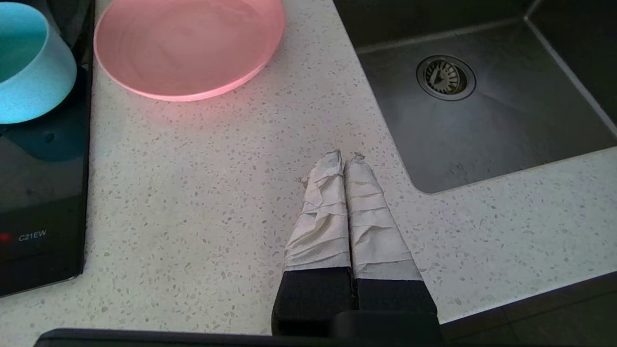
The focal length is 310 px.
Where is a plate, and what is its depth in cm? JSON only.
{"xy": [187, 43], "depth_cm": 36.4}
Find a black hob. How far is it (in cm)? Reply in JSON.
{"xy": [38, 192], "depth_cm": 28.0}
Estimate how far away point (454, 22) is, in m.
0.664
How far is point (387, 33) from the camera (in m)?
0.644
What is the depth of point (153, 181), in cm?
28.7
